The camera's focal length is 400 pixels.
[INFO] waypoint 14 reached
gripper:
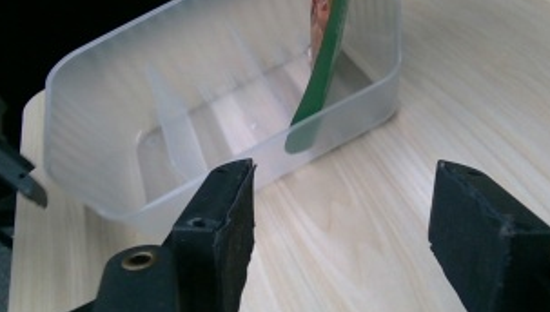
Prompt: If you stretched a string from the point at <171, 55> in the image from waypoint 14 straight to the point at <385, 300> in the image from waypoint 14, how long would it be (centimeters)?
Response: 25.4

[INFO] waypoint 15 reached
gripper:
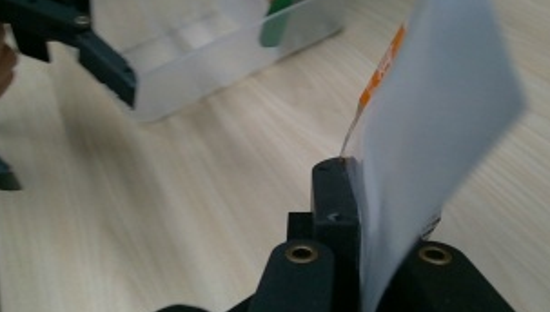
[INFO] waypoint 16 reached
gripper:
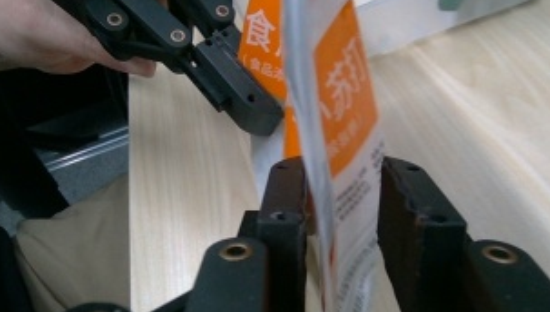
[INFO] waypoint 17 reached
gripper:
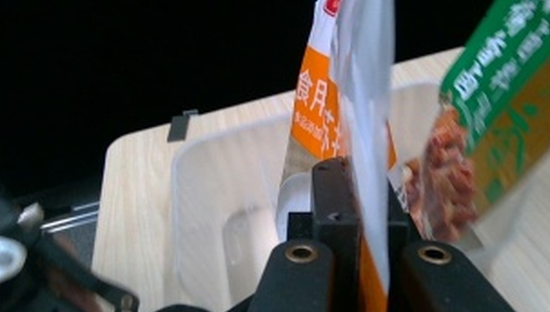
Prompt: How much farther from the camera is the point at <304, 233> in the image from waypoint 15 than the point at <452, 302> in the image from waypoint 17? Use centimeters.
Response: 3.5

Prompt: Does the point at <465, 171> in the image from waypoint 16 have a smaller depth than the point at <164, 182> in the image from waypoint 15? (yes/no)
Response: Yes

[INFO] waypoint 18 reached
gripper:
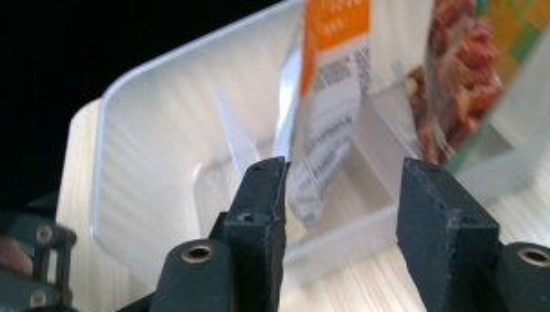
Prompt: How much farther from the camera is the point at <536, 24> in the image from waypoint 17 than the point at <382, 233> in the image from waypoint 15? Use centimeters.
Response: 13.7

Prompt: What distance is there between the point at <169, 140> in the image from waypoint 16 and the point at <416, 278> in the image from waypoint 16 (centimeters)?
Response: 24.3

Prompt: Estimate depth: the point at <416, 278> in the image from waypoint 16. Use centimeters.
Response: 7.3

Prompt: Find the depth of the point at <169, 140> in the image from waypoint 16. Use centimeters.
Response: 29.1

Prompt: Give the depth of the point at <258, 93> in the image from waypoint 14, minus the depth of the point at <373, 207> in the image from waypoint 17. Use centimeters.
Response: 29.0

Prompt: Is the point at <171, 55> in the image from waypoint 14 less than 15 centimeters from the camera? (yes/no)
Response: No

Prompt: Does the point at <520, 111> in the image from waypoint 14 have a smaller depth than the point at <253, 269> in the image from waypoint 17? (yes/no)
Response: Yes

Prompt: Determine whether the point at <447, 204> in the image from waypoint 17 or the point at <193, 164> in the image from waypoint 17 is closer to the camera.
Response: point at <447, 204> in the image from waypoint 17

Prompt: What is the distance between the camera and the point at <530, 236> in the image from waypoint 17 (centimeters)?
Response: 30.8

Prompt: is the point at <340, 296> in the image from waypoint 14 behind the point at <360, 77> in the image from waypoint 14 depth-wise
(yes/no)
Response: No

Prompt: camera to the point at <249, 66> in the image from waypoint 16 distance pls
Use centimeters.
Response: 16.0

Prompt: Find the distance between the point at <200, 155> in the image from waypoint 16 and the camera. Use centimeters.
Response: 27.4

